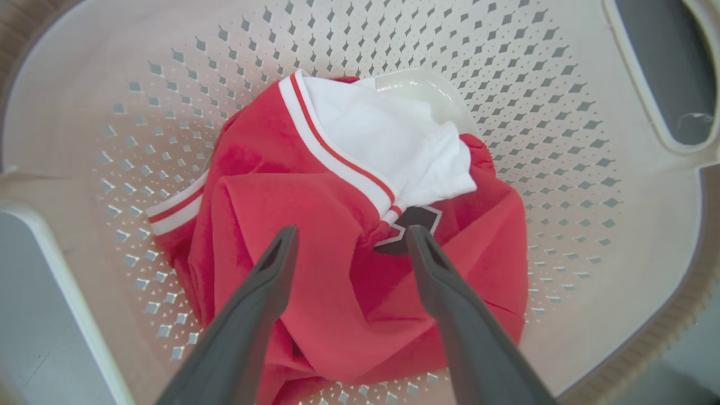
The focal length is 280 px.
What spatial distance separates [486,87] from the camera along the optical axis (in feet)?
0.662

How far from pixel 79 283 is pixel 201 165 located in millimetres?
100

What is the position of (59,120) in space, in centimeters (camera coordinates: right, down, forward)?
(-12.6, -3.2, 10.8)

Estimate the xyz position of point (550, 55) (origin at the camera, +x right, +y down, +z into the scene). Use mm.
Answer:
(112, -82, 158)

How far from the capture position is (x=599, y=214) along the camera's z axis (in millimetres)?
160

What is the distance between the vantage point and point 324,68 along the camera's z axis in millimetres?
198

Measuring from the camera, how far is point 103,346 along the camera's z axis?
0.343ft

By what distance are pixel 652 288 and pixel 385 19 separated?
0.213 meters

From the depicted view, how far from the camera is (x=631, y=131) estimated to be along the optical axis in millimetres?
139

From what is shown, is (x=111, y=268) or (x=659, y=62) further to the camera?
(x=659, y=62)

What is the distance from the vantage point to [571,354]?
12.5 cm

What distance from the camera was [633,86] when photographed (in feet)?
0.438

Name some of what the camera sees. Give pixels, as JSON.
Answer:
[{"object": "dark emblem", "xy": [413, 222]}]

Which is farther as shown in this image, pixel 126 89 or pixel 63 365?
pixel 63 365

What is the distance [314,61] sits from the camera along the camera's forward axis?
18.8cm

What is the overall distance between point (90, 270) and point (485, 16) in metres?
0.250

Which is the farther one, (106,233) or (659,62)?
(659,62)

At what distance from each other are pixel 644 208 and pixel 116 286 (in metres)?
0.267
